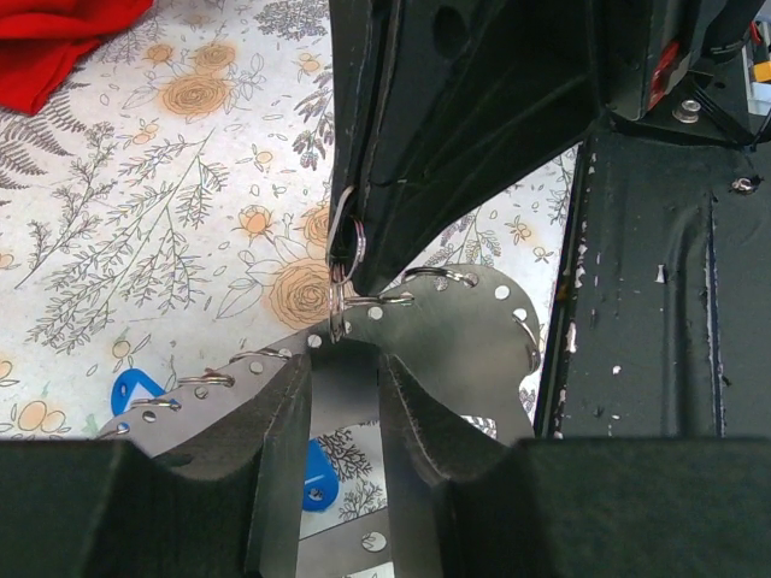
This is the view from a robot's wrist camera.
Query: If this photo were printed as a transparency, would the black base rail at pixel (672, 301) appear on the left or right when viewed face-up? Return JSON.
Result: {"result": "right"}
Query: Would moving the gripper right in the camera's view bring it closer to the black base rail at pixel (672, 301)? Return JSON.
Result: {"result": "yes"}
